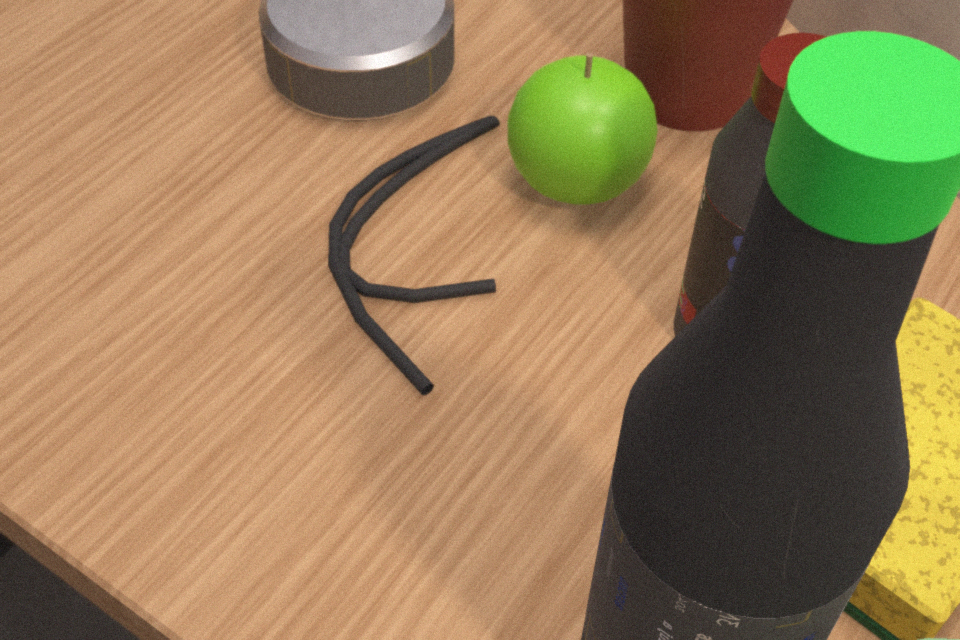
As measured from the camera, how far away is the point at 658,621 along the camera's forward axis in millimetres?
268

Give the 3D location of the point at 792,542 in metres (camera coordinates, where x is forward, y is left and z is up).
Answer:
(0.229, -0.060, -0.043)

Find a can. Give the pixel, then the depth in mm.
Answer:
(358, 54), 492 mm

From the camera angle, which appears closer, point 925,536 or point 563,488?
point 925,536

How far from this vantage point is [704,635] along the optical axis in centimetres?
26.1

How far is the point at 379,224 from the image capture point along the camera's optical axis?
1.574ft

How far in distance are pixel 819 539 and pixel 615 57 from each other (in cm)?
35.9

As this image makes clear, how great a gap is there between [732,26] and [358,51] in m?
0.152

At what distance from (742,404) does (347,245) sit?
10.65 inches

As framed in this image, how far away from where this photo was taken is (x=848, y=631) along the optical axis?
37.2 cm

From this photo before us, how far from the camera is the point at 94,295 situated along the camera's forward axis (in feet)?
1.489

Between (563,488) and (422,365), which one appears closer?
(563,488)

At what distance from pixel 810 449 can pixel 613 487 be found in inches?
2.34

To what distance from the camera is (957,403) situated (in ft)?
1.285

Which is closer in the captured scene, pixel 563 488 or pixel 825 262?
pixel 825 262

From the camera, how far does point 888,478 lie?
0.231m

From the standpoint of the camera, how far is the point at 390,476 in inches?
15.94

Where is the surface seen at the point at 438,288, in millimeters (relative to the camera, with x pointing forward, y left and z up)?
(451, 16, 12)
